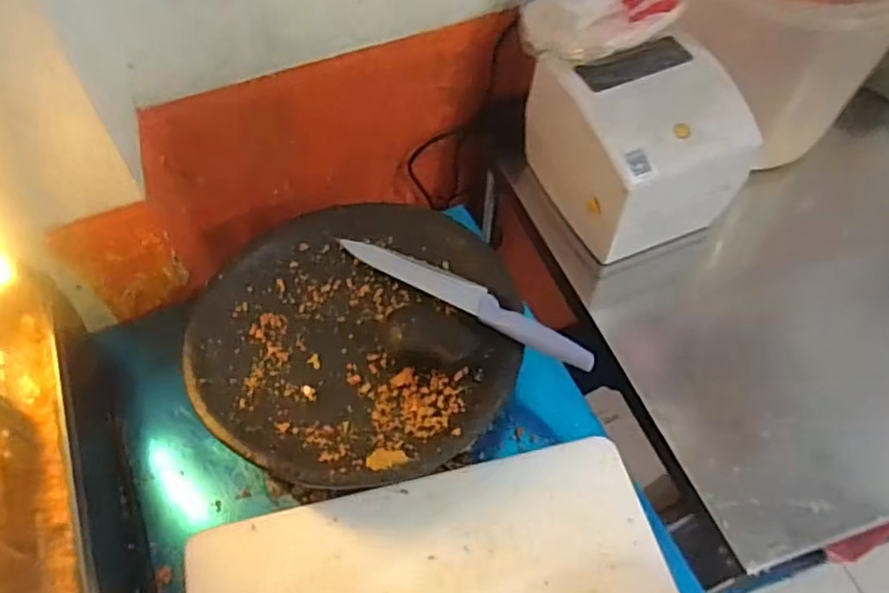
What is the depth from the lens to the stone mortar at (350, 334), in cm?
72.4
